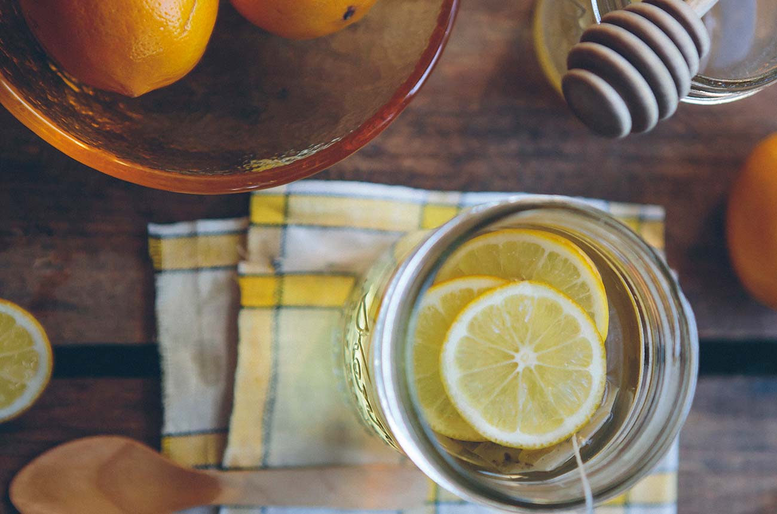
**Question:** Exceeds 30 mm in width: the lemon slice seen at column 523, row 365? Answer in JSON.
**Answer:** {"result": true}

**Question:** How wide does the wooden spoon handle seen at column 325, row 488 measure in mm? Answer in JSON.
**Answer:** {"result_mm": 16}

**Question:** What depth does the camera see the wooden spoon handle seen at column 325, row 488 at in mm? Answer in JSON.
**Answer:** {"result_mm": 348}

**Question:** Calculate the distance from the lemon slice seen at column 523, row 365 to the wooden spoon handle seen at column 325, row 488. Measure in mm. Answer in JSON.
**Answer:** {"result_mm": 109}

**Question:** How far off is the lemon slice seen at column 523, row 365 from whoever took this picture in mm? Answer in JSON.
**Answer:** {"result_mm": 290}

